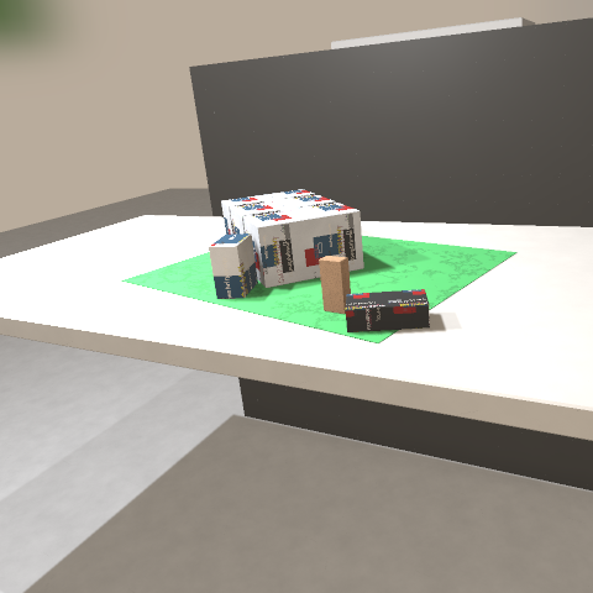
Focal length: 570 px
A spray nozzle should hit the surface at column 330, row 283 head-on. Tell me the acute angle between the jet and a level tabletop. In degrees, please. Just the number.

0

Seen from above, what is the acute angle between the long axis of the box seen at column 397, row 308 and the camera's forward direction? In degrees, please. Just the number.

81

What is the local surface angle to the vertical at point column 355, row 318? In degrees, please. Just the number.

0

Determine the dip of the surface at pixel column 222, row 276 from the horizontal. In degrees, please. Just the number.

90

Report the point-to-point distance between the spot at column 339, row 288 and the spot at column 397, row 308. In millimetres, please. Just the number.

82

